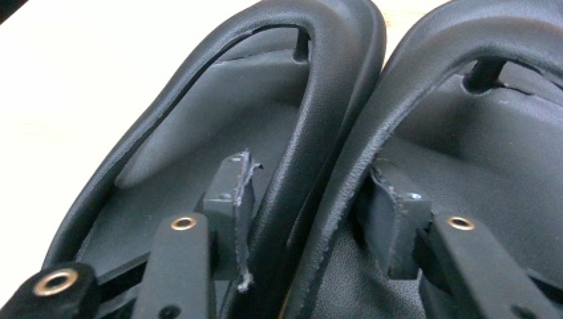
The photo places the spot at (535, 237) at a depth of 3.6 inches.
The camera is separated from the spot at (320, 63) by 3.8 inches.
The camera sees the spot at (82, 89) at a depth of 9.0 inches.
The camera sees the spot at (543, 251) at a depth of 3.5 inches.
